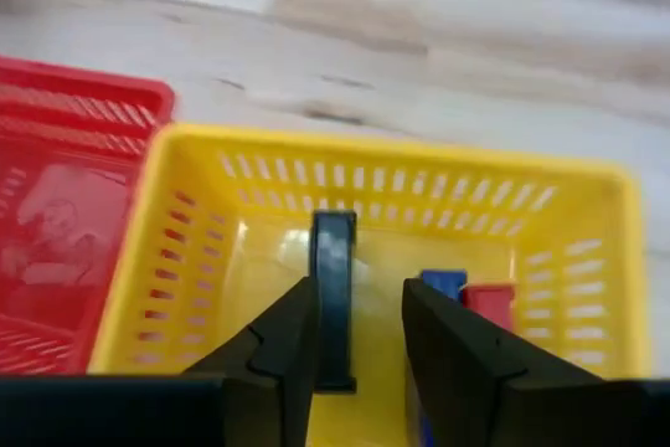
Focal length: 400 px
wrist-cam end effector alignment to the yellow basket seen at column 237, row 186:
Left by 46 mm, up by 13 mm.
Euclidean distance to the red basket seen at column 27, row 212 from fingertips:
185 mm.
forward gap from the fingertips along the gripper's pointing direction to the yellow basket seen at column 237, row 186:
62 mm.
